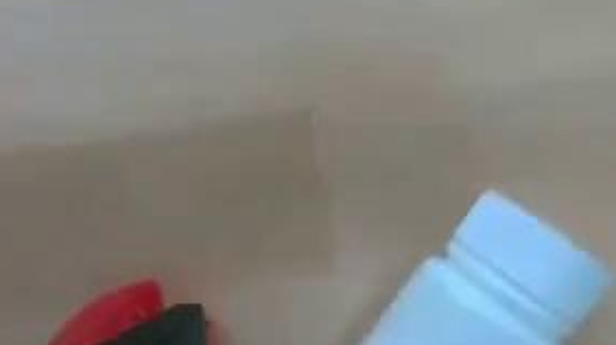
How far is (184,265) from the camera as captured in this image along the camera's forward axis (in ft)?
0.626

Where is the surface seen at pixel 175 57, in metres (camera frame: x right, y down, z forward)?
(-0.033, -0.029, 0.188)

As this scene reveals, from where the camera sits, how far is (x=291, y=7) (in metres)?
0.183

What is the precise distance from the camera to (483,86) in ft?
0.579

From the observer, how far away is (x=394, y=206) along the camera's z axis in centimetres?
18.2

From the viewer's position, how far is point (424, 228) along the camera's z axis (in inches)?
7.12

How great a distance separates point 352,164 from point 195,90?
0.044 metres

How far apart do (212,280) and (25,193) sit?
5.4cm

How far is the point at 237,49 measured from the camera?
18.6cm

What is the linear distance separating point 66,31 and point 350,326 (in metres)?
0.104

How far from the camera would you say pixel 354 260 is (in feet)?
0.604

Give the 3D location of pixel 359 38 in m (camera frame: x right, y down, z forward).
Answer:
(0.013, -0.034, 0.182)

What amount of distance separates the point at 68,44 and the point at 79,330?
7.2 centimetres

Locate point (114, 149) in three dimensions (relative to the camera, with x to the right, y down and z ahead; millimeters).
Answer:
(-49, -6, 191)

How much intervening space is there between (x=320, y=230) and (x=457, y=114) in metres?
0.046

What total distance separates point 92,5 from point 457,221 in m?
0.107

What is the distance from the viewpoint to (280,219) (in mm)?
187

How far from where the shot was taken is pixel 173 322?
9.7 centimetres
